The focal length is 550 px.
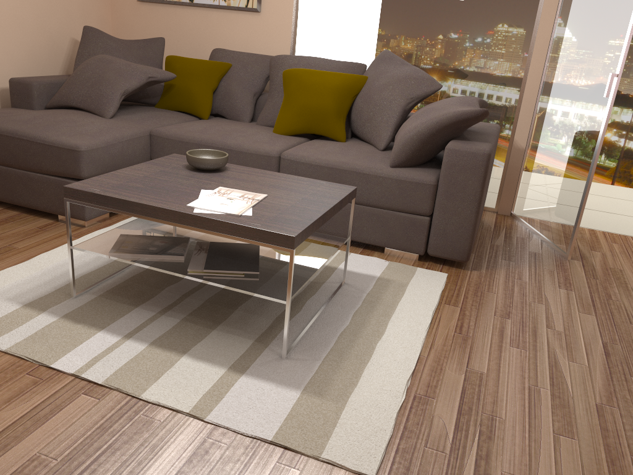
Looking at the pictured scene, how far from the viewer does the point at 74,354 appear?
219 cm

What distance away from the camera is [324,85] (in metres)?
3.94

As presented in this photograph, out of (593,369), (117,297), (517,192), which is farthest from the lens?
(517,192)

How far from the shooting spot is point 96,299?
8.57 feet

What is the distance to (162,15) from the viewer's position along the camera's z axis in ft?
16.8

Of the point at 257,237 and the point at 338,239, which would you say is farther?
the point at 338,239

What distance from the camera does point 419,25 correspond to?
4.41 m

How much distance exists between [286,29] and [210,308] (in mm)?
3026

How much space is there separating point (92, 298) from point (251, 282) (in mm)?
849

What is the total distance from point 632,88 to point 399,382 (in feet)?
23.0

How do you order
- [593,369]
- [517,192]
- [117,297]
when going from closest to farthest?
1. [593,369]
2. [117,297]
3. [517,192]

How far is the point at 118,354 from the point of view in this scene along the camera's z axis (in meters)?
2.22

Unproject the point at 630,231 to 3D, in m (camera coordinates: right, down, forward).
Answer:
(2.57, -0.05, 4.48)

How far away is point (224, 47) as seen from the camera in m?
5.00

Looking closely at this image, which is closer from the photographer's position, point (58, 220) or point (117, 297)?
point (117, 297)

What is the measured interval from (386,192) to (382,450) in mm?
1824

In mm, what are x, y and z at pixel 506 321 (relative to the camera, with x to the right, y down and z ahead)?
(972, 431, 2803)

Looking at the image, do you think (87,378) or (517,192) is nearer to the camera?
(87,378)

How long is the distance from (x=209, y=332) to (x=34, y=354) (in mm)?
697

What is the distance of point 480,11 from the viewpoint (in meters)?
4.23

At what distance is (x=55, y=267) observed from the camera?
9.49 ft

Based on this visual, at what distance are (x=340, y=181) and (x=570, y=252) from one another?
5.41ft

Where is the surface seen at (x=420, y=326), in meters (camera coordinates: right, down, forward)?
(0.50, 0.43, 2.66)
